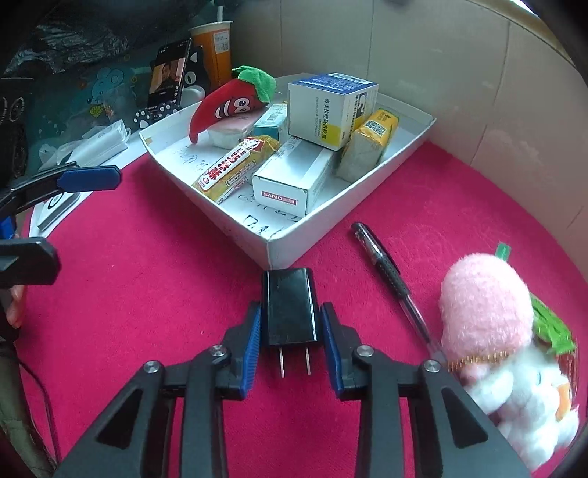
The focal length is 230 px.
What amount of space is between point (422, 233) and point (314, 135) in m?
0.118

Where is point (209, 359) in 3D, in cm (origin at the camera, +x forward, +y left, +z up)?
(7.2, 3.0, -4.0)

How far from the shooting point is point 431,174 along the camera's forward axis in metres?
0.210

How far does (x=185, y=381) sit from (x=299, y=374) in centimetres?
6.3

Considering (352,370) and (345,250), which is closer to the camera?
(352,370)

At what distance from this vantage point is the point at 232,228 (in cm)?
12.9

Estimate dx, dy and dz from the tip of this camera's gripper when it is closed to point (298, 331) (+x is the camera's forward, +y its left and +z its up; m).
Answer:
(-0.030, -0.003, -0.001)

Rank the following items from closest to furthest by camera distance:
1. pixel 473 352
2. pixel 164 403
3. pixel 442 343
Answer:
1. pixel 164 403
2. pixel 473 352
3. pixel 442 343

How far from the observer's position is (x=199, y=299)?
13.2cm

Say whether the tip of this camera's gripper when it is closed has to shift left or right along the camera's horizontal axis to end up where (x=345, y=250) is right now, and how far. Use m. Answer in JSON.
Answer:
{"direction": "right", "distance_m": 0.036}

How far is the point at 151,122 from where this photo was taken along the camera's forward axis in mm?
277

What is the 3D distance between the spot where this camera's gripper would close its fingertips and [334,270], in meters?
0.038

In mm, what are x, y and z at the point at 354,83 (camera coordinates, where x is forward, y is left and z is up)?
(149, -54, 141)

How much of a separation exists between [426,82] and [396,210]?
223mm

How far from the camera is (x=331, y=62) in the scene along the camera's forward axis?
286 mm

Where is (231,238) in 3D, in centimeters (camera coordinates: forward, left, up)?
(15.0, 4.0, 0.8)

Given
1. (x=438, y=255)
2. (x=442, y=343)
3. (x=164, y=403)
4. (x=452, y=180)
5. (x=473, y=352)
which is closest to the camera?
(x=164, y=403)

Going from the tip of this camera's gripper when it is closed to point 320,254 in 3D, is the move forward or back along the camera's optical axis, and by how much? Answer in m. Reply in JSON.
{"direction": "forward", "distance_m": 0.022}

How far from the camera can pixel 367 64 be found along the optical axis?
0.815 feet

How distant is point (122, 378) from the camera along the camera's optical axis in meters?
0.097

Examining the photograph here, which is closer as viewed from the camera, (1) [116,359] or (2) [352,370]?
(2) [352,370]

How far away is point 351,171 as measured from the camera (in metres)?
0.175

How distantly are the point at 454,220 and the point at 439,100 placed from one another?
19.0cm

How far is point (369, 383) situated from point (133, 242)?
0.196 meters

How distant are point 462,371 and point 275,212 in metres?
0.162

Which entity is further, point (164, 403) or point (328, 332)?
point (328, 332)

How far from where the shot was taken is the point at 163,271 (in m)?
0.145
